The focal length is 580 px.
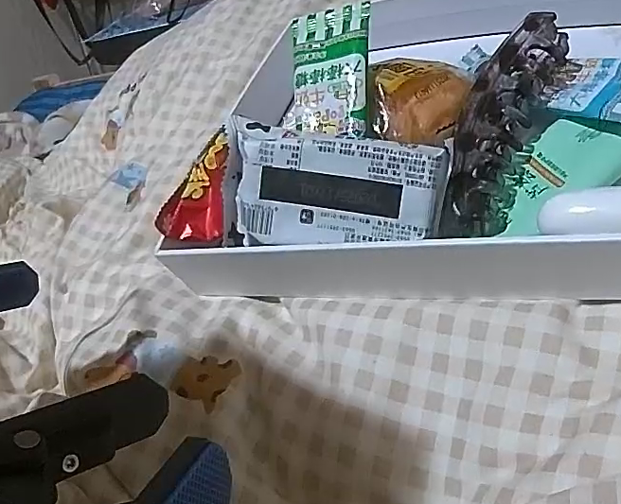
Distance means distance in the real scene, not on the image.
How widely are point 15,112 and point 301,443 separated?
1.112 m

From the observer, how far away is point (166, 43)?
0.541 m

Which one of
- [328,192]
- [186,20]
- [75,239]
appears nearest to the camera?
[328,192]

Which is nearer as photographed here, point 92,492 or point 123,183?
point 92,492

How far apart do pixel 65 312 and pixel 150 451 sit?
0.144 metres

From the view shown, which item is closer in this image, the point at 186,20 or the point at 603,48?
the point at 603,48

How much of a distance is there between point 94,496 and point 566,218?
196 mm

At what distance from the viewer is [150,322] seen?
276 millimetres

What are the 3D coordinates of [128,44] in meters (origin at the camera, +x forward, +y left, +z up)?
(1.027, 0.360, 0.381)

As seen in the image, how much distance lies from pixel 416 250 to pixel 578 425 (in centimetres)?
8.1

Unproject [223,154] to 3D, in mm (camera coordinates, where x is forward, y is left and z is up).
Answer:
(282, 43, 47)

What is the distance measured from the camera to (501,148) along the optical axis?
8.70 inches

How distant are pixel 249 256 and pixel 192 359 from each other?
0.168 feet

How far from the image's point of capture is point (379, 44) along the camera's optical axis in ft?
1.150

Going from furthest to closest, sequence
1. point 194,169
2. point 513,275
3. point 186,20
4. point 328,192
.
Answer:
point 186,20
point 194,169
point 328,192
point 513,275

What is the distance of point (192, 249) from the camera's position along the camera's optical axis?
0.259m

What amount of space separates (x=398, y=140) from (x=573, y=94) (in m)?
0.075

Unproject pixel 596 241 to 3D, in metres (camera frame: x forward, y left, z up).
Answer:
(0.166, -0.087, 0.004)

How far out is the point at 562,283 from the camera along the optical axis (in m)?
0.186

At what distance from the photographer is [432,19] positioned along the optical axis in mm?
322

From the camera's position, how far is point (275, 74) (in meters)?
0.353

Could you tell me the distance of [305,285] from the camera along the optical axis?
24.6cm
